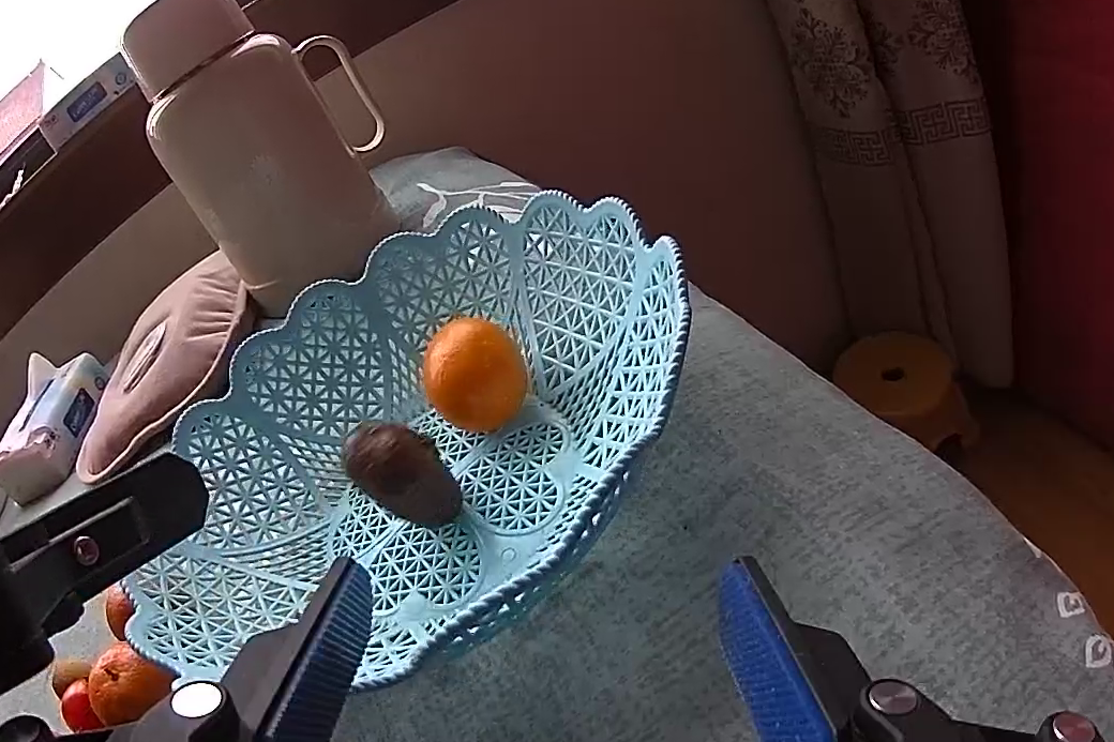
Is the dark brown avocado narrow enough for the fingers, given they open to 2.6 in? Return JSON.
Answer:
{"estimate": true}
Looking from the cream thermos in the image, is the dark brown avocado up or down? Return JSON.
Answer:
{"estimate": "down"}
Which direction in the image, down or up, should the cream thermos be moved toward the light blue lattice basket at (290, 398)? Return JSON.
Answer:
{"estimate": "down"}
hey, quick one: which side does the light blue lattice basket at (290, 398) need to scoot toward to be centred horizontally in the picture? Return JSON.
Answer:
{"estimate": "right"}
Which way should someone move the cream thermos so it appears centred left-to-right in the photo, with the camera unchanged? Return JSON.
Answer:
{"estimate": "right"}
